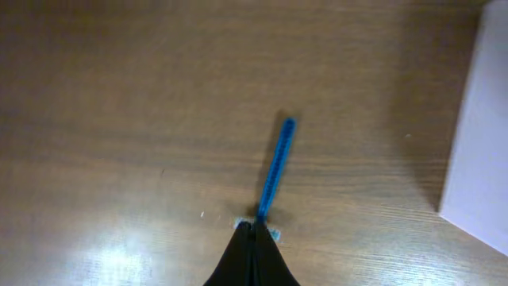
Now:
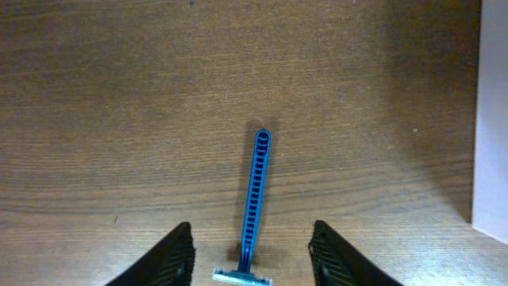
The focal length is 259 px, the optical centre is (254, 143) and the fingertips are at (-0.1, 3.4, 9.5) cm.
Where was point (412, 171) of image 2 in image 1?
[400, 167]
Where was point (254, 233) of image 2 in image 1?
[271, 196]
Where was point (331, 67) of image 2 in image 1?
[351, 77]
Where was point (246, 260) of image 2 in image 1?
[262, 216]
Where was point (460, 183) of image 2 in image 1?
[435, 181]
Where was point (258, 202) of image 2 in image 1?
[278, 174]
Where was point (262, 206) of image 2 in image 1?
[280, 177]
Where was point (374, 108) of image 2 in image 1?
[379, 114]
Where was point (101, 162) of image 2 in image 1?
[157, 126]
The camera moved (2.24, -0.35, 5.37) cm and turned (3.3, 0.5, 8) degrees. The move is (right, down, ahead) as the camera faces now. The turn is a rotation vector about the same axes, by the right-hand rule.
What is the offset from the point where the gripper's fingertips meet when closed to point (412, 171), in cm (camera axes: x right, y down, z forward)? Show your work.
In image 1: (400, 167)
Lens distortion: small
With the camera's turn undone = (400, 167) rotated by (-3.3, -0.5, -8) degrees = (401, 161)
Disparity in x = 401 − 412 = -11 px
Pixels from centre = 401 − 254 = 147 px
Depth = (focal length × move right − pixels from centre × move ahead) / disparity = (259 × 2.24 − 147 × 5.37) / (-11) = (580.16 − 789.39) / (-11) = -209.23 / (-11) = 19.0 cm
Right of the camera = (x − centre x) × depth / focal length = (412 − 254) × 19.0 / 259 = 11.6 cm
Down from the camera = (y − centre y) × depth / focal length = (171 − 143) × 19.0 / 259 = 2.1 cm
From the fingertips = (right, down, depth) − fingertips = (11.6, 2.1, 19.0) − (-0.1, 3.4, 9.5) = (11.7, -1.3, 9.5) cm
Would the fingertips close on that exact spot? no
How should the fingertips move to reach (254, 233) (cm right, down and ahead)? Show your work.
In image 1: (271, 196)
Lens distortion: small
With the camera's turn undone = (271, 196) rotated by (-3.3, -0.5, -8) degrees = (277, 209)
Disparity in y = 209 − 233 = -24 px
Pixels from centre = 209 − 143 = 66 px
Depth = (focal length × move down − pixels from centre × move ahead) / disparity = (259 × (-0.35) − 66 × 5.37) / (-24) = (-90.65 − 354.42) / (-24) = -445.07 / (-24) = 18.5 cm
Right of the camera = (x − centre x) × depth / focal length = (254 − 254) × 18.5 / 259 = 0.0 cm
Down from the camera = (y − centre y) × depth / focal length = (233 − 143) × 18.5 / 259 = 6.4 cm
From the fingertips = (right, down, depth) − fingertips = (0.0, 6.4, 18.5) − (-0.1, 3.4, 9.5) = (0.1, 3.0, 9.0) cm
Would the fingertips close on that exact spot? no
